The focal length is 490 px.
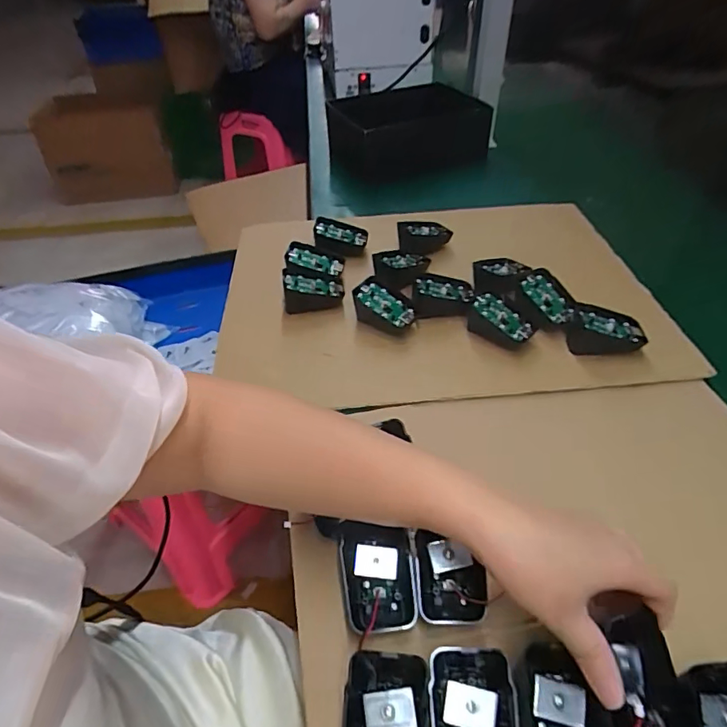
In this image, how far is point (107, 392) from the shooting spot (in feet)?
0.778

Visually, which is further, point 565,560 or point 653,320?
point 653,320

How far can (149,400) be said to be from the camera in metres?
0.253

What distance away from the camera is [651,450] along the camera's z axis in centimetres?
43.2

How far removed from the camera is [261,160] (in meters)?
2.101

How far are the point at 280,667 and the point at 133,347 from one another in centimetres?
30.1

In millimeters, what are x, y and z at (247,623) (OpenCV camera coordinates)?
(-107, 240, 452)

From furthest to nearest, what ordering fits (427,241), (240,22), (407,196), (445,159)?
(240,22) → (407,196) → (445,159) → (427,241)

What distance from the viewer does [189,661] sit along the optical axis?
412mm

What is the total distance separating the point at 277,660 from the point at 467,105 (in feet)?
2.814

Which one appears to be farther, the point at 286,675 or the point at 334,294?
the point at 334,294

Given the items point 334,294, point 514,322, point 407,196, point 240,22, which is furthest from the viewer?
point 240,22

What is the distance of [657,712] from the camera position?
271 millimetres

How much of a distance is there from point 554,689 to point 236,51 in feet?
6.923

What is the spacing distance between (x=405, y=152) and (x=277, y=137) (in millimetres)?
1305

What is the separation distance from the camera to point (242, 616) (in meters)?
0.466

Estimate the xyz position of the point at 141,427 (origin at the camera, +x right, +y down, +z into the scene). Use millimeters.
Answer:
(-111, 32, 245)

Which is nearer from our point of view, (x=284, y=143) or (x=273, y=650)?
(x=273, y=650)

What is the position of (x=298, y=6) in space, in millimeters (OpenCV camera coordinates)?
(-226, -1238, 1703)

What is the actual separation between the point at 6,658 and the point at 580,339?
19.30 inches

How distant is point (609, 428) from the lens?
442 millimetres

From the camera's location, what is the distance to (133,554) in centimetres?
114.3

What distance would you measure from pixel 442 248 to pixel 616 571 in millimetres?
475
